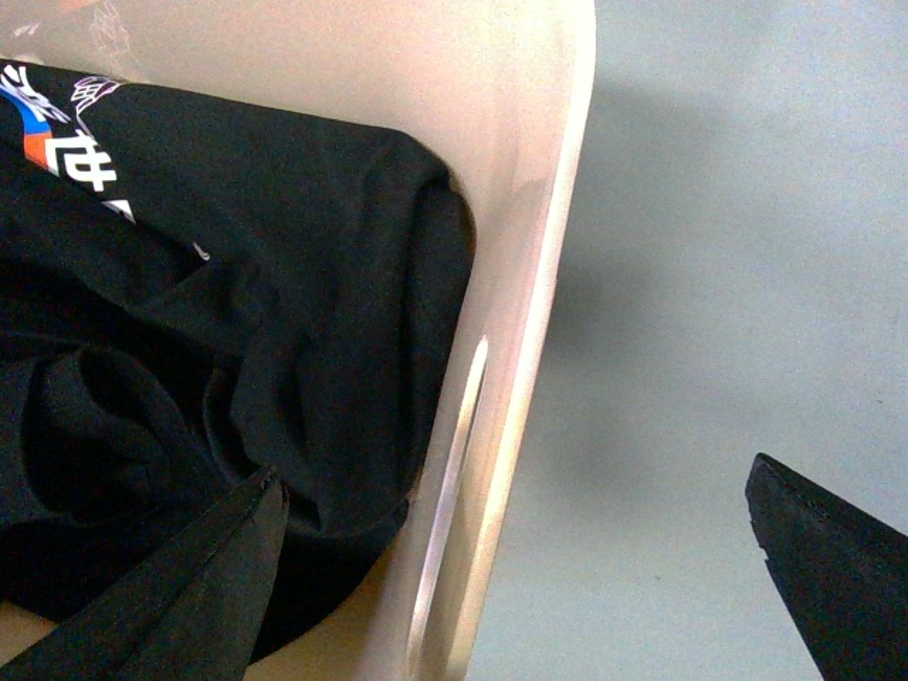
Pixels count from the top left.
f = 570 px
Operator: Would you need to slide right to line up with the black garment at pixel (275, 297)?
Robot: No.
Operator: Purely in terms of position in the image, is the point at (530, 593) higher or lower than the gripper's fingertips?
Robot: The point at (530, 593) is lower in the image.
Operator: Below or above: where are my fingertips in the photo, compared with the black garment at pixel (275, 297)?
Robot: In the photo, the fingertips are below the black garment at pixel (275, 297).
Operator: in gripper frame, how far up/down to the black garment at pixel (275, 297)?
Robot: It's 3.8 centimeters down.
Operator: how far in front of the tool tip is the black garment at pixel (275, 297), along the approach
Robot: Around 15.5 centimeters forward.
